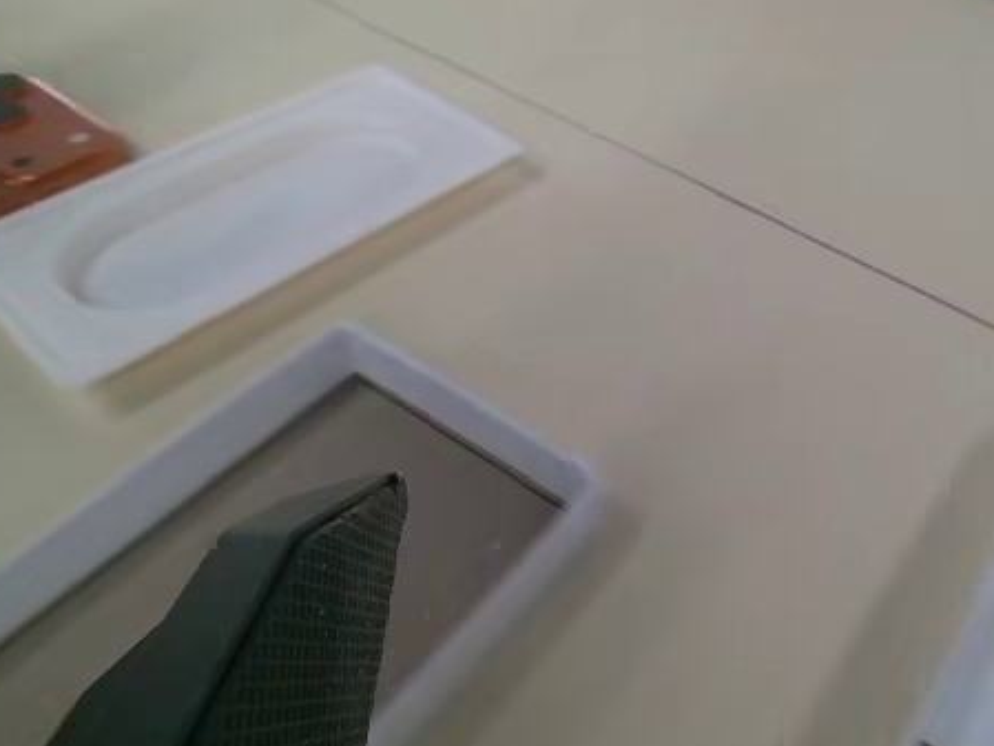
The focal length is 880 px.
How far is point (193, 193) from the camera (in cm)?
29.0
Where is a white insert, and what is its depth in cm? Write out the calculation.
Pixel: (122, 264)
Edges: (0, 320), (476, 120)
Span in the image = sqrt((476 - 0)^2 + (320 - 120)^2) = 516 px
True span ≈ 17.0 cm
Distance from the camera = focal length * true span / span in the image = 880 * 17.0 / 516 = 29.0 cm
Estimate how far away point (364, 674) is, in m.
0.085
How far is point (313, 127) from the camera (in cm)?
32.1
